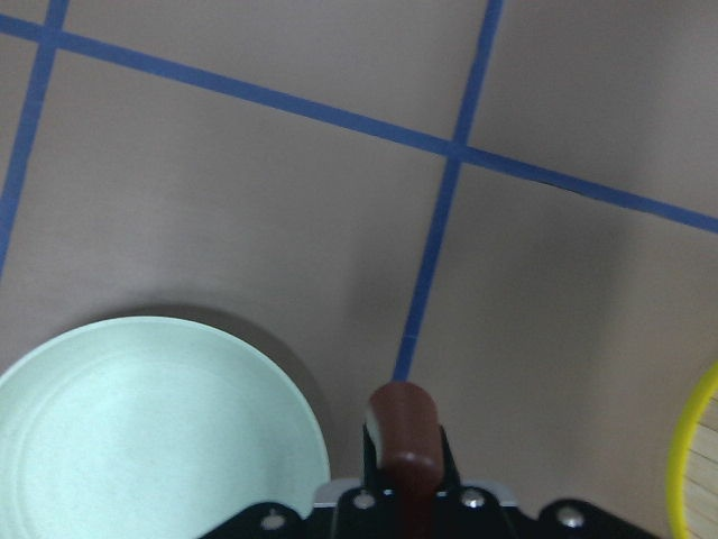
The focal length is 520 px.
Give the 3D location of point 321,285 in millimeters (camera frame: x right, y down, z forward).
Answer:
(-26, 10, 314)

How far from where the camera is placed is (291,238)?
31.0 centimetres

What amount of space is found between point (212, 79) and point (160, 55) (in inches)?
1.22

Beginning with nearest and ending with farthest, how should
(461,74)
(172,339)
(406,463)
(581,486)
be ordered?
(406,463), (172,339), (461,74), (581,486)

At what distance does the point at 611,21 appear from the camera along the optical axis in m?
0.328

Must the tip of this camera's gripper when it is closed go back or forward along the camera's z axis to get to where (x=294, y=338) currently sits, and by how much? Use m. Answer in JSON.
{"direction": "forward", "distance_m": 0.153}

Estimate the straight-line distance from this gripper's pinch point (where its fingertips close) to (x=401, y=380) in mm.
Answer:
163

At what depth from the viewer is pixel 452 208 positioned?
322 millimetres

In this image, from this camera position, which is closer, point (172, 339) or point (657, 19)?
point (172, 339)

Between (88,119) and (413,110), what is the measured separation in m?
0.187

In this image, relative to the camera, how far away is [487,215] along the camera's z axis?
1.067 feet

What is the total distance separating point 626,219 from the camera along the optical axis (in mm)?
338

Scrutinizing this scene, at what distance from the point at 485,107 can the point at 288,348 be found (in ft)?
0.626

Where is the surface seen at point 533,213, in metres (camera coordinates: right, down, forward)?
(0.108, -0.035, 0.329)

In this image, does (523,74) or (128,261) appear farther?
(523,74)

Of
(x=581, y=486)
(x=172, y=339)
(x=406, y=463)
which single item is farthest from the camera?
(x=581, y=486)

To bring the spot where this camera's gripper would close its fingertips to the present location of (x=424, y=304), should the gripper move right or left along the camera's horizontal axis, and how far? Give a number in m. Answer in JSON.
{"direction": "right", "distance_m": 0.026}

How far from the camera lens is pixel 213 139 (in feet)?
0.988

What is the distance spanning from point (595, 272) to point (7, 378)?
13.69 inches

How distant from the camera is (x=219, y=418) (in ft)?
1.007

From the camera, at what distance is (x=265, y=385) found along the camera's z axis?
302 mm

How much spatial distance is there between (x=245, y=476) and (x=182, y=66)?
0.796 ft

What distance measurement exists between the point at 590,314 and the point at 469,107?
0.508 ft

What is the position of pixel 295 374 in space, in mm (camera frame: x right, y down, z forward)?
(-41, 64, 315)

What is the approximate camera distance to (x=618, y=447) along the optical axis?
0.346 m

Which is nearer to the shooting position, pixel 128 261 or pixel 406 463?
pixel 406 463

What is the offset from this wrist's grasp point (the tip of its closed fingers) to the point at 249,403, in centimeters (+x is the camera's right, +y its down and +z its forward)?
(-8.0, 2.2, 14.8)
